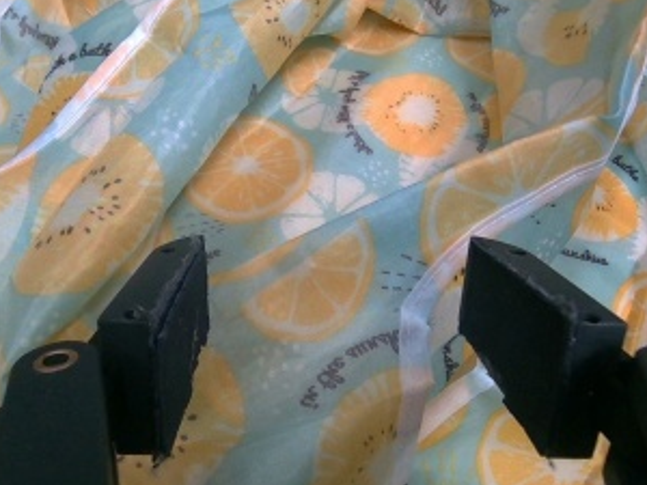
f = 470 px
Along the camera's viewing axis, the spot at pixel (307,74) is 22 cm out.
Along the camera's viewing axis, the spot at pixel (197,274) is 9 cm out.
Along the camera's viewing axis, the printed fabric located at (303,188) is 19 cm out.
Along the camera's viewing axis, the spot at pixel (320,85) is 22 cm out.
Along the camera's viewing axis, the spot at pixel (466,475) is 15 cm out.
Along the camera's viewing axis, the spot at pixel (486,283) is 10 cm out.
